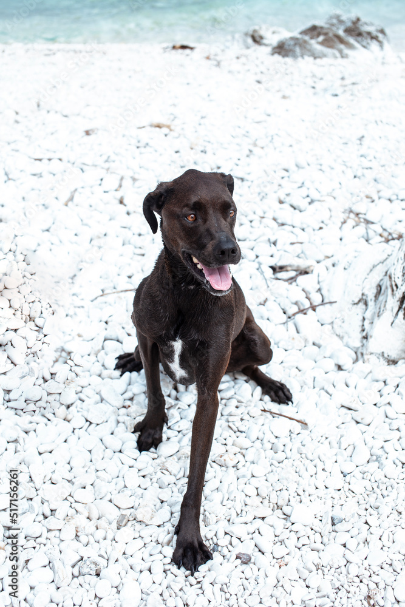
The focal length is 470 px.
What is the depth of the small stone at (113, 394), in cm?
359.2
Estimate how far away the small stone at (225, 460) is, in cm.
322.7
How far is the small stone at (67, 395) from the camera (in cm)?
349.2
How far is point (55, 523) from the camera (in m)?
2.688
